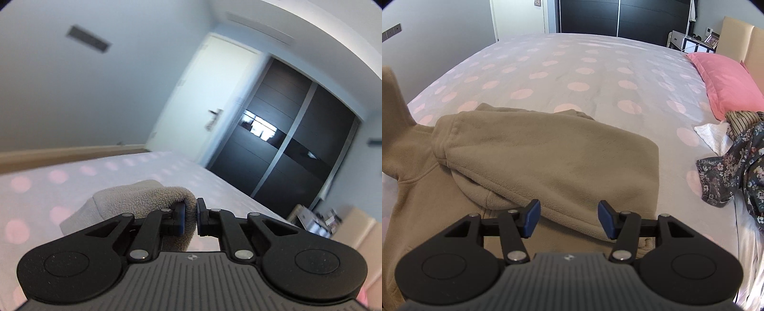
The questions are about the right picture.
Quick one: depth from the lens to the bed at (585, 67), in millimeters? 663
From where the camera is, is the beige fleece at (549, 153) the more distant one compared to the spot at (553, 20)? nope
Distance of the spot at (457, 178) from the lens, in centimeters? 27.4
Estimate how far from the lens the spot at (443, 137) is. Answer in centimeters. 28.7
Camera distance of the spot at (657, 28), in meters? 1.519
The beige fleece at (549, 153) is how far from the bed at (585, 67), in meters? 0.539
